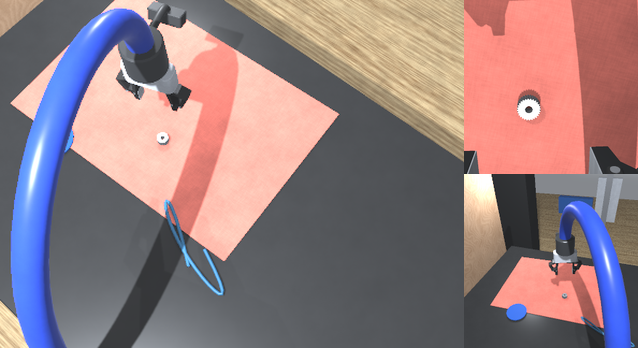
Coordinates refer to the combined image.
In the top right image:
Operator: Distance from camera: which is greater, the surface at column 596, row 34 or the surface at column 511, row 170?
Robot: The surface at column 511, row 170.
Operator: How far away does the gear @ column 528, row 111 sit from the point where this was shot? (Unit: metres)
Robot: ~0.26 m.
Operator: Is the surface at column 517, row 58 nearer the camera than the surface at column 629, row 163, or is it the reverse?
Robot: The surface at column 517, row 58.
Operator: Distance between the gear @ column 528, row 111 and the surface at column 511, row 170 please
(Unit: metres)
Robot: ~0.08 m.
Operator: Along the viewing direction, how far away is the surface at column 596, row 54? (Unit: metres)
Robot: ~0.26 m.
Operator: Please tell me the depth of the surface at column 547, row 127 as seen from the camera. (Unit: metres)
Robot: ~0.28 m.
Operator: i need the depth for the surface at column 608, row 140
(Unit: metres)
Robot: ~0.29 m.
